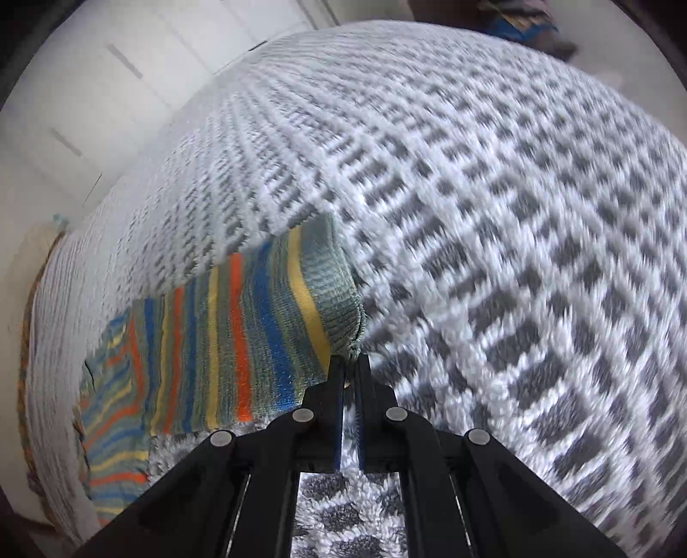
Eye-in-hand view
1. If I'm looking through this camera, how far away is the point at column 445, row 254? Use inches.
6.3 inches
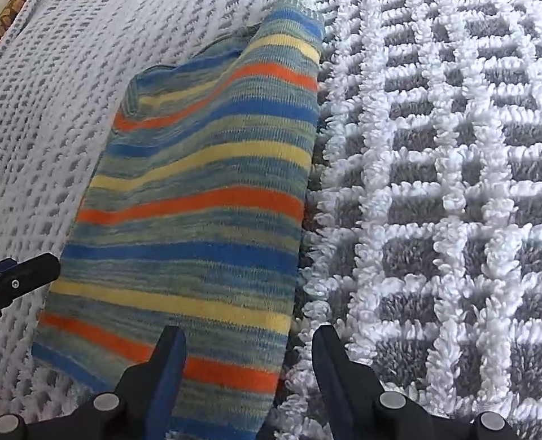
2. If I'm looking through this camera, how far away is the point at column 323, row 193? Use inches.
6.6 inches
